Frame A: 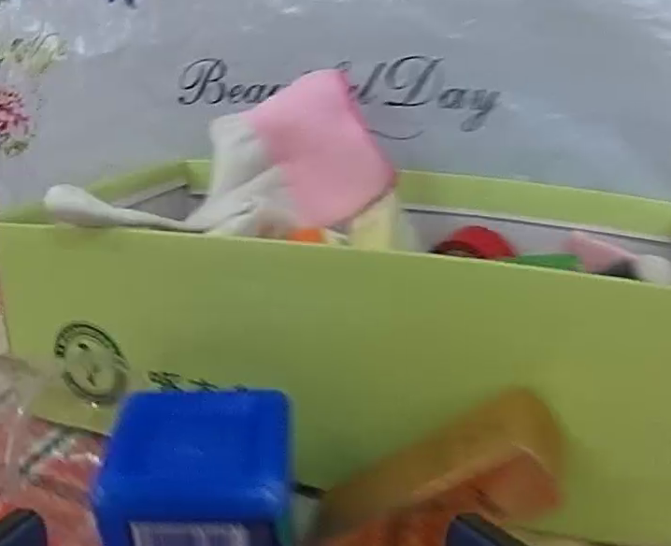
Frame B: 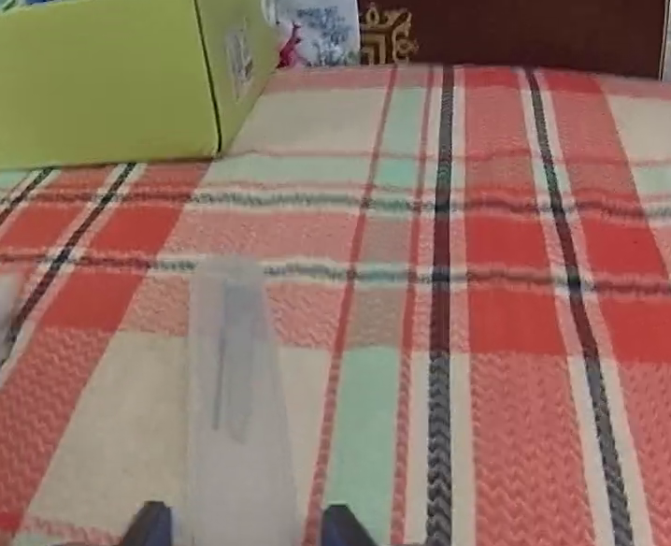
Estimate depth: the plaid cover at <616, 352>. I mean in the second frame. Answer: 21.9 cm
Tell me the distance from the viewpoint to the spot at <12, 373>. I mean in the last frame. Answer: 22.0 cm
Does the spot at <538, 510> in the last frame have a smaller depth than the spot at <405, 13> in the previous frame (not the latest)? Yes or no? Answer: yes
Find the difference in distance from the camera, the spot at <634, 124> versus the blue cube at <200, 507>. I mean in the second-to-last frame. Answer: 14.0 cm
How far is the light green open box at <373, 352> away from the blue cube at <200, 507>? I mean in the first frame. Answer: 7.3 cm
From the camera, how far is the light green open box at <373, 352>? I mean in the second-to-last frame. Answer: 21.3 cm
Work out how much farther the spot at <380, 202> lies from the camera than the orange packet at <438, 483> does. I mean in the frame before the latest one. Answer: 12.5 cm
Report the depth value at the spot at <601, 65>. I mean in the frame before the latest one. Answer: 30.5 cm
